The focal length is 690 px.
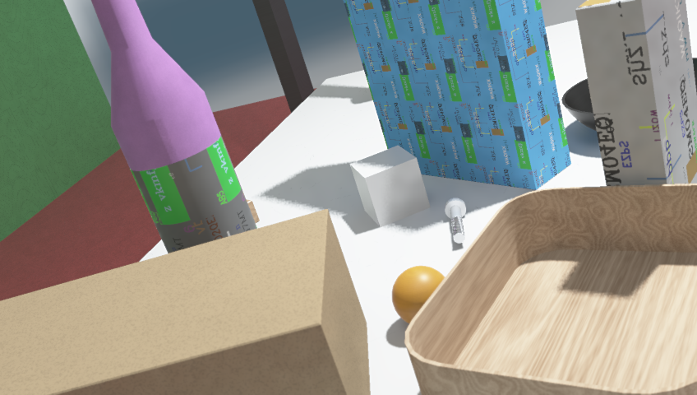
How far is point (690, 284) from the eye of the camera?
443 mm

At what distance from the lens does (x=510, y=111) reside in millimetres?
620

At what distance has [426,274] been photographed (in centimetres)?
47.8

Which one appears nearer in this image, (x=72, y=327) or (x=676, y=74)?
(x=72, y=327)

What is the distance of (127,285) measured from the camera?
0.466m

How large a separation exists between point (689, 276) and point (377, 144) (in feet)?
1.652

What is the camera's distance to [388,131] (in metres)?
0.770

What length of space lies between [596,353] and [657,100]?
0.554ft

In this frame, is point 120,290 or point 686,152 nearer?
point 120,290

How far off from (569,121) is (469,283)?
38.2 centimetres

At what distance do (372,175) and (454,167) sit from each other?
0.107 meters

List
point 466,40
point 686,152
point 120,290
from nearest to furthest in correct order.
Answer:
point 120,290
point 686,152
point 466,40

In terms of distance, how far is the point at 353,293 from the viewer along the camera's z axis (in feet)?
1.609

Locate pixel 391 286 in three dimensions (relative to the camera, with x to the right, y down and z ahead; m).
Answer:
(0.035, 0.072, 0.559)

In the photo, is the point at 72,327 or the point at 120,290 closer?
the point at 72,327

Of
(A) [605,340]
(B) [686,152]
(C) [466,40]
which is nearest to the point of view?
(A) [605,340]

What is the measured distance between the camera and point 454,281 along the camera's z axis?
0.445 metres

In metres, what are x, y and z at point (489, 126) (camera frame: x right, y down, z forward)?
(0.132, -0.067, 0.648)

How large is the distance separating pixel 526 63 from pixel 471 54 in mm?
49

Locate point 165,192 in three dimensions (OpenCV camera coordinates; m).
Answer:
(-0.139, -0.004, 0.526)

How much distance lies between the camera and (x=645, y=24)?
0.429 metres

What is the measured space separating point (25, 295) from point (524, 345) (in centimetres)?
35.4

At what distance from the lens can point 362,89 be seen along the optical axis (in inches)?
47.55
